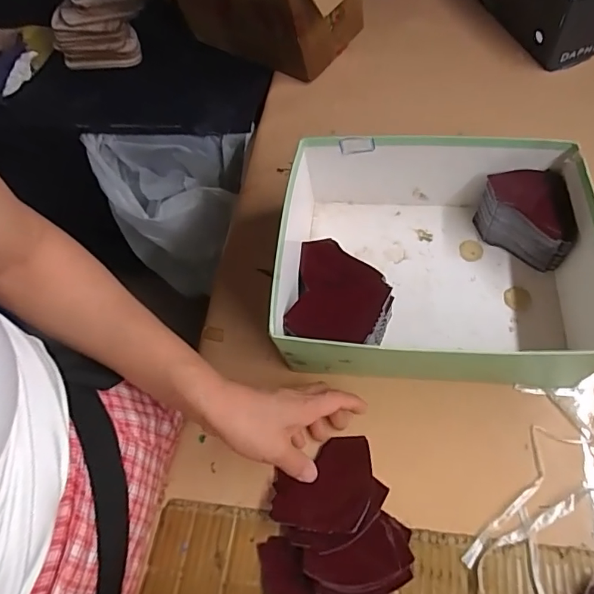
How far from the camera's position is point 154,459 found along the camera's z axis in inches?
17.02

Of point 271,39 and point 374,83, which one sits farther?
point 374,83

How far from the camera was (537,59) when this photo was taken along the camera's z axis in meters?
0.63

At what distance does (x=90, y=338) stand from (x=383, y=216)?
0.35 metres

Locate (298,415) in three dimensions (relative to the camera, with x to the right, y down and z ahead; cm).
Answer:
(0.5, 9.4, 40.6)

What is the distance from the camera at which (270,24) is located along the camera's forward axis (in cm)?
60.4

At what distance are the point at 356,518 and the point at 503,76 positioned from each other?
2.125ft

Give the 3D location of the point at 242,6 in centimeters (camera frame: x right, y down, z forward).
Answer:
(-7.4, -40.6, 60.5)

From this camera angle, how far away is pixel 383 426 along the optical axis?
1.558ft

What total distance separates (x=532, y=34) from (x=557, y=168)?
0.31 metres

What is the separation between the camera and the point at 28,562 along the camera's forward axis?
32.2 cm

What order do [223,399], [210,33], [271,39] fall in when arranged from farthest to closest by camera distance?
[210,33] > [271,39] > [223,399]

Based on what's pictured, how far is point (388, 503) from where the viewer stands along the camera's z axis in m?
0.45

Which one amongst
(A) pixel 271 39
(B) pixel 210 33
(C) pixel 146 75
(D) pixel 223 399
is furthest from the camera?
(C) pixel 146 75

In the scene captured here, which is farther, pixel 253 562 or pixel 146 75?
pixel 146 75

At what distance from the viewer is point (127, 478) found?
39.8 centimetres

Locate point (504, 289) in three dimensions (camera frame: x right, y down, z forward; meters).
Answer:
(0.236, -0.010, 0.503)

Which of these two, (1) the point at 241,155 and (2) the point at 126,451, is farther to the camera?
(1) the point at 241,155

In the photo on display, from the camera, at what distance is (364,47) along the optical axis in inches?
27.93

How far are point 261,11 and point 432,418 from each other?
0.56 m

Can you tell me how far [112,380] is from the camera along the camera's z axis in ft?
1.34

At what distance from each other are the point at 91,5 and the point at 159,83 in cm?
16.0

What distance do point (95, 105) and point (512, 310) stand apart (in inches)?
29.89
